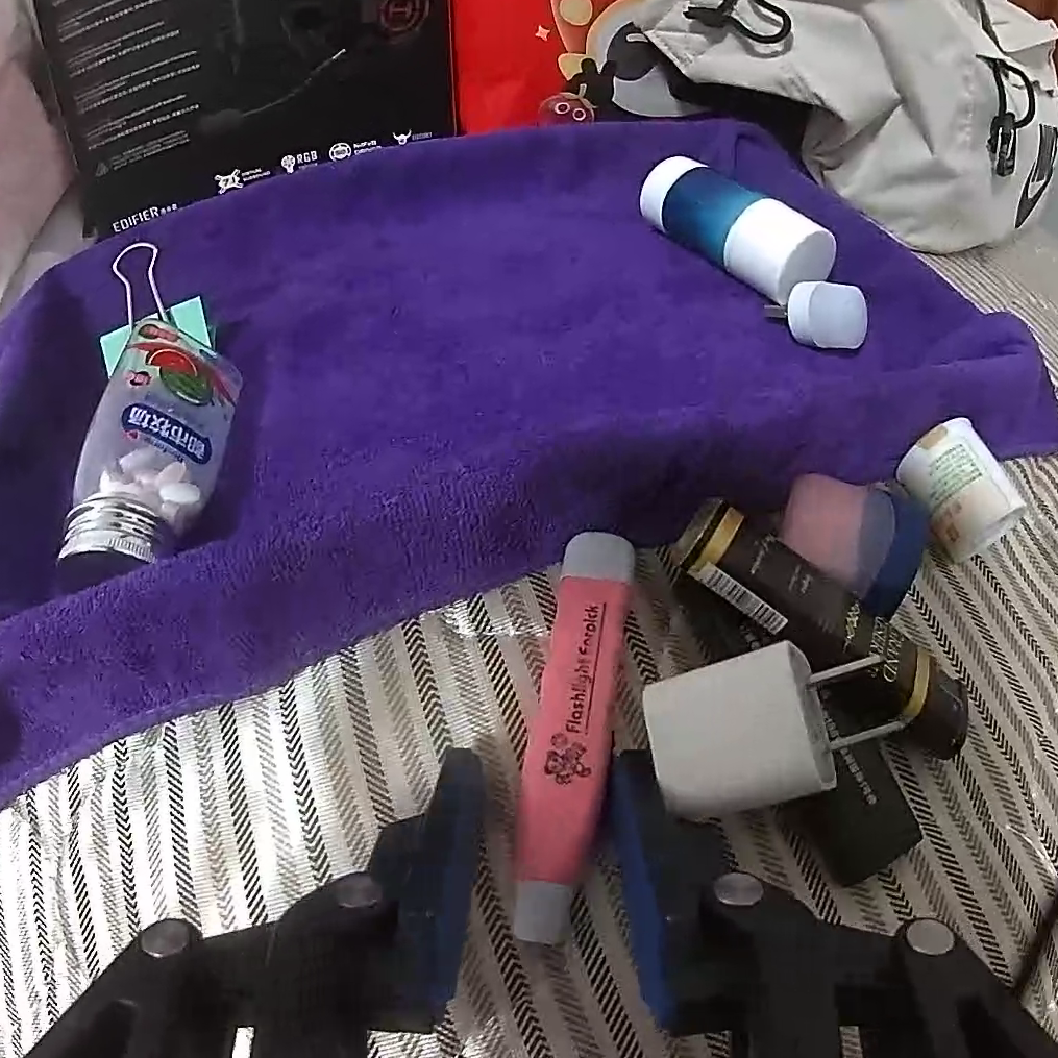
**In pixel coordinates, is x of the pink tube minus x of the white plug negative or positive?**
negative

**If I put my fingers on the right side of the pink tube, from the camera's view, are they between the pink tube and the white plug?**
yes

